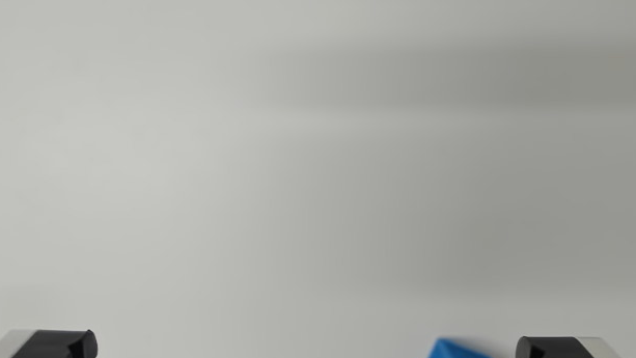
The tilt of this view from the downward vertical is 10 deg.
